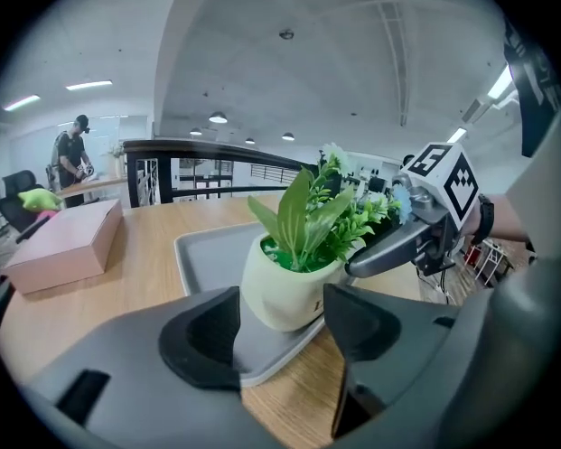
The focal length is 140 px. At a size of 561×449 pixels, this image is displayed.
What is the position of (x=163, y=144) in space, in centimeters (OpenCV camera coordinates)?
(-49.7, -33.8, 41.4)

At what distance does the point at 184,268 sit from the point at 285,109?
627.1 centimetres

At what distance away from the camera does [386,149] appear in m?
3.945

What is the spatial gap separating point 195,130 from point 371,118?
695.9cm

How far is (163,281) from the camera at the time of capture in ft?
0.555

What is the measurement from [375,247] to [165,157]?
0.759 meters

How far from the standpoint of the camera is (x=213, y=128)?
5100 millimetres

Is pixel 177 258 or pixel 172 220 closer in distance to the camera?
pixel 177 258

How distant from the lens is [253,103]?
399.0 cm

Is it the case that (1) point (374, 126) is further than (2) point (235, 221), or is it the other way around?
(1) point (374, 126)

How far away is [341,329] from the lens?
0.225 ft

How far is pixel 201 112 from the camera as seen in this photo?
13.805 ft

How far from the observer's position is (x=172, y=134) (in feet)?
13.819

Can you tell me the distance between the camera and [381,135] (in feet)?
12.439

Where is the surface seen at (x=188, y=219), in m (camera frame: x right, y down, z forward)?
(-0.292, -0.016, 0.384)

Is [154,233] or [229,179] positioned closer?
[154,233]

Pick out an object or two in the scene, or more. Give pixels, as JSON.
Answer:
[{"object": "person", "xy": [71, 154]}, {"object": "pot", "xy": [277, 295]}]

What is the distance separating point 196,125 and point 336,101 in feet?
18.549
